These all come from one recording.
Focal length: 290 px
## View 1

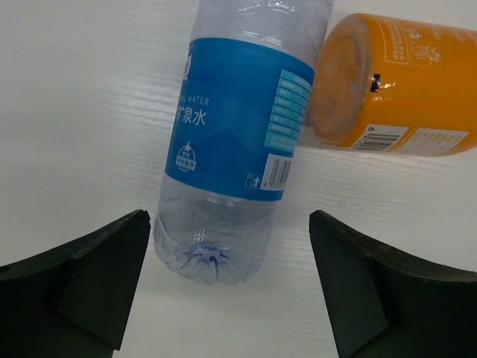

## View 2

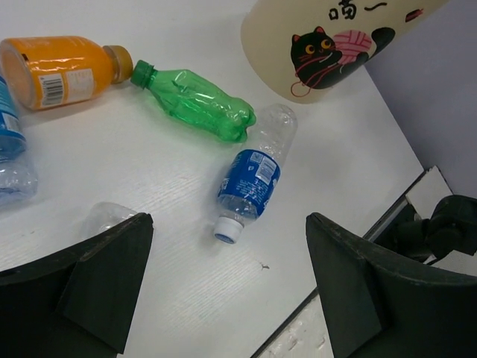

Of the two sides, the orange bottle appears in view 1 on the right.
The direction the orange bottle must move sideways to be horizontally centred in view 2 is right.
